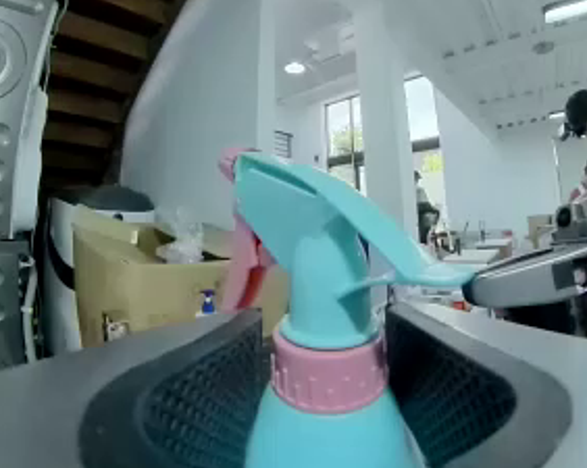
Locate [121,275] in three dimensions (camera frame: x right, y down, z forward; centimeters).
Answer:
(-40.4, 11.1, 71.6)

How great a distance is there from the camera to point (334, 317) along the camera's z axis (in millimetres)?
106

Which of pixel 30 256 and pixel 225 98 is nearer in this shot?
pixel 30 256

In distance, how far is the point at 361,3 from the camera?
1753 millimetres

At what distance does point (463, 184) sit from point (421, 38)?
4118 mm

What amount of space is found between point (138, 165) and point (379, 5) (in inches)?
83.61

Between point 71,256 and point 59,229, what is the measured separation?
0.607 ft

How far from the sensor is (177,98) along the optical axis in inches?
70.88

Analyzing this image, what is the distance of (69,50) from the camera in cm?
154.3

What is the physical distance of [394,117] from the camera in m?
1.73

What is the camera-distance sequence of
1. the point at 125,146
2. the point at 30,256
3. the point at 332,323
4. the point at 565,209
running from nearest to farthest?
1. the point at 332,323
2. the point at 565,209
3. the point at 30,256
4. the point at 125,146

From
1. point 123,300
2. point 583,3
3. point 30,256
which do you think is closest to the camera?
point 123,300

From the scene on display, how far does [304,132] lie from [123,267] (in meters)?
4.44

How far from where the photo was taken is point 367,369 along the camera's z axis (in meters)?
0.11

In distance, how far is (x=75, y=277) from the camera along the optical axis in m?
0.95

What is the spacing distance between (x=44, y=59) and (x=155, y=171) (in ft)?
4.15

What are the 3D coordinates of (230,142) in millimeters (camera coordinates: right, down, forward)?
(-298, -414, 1391)

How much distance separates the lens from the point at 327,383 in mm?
105

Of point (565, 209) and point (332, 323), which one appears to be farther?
point (565, 209)

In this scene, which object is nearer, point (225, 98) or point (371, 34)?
point (225, 98)

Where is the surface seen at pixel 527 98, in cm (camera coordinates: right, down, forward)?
(371.7, -197.2, 387.7)

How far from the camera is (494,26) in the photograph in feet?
7.19

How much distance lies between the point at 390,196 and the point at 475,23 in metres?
2.08
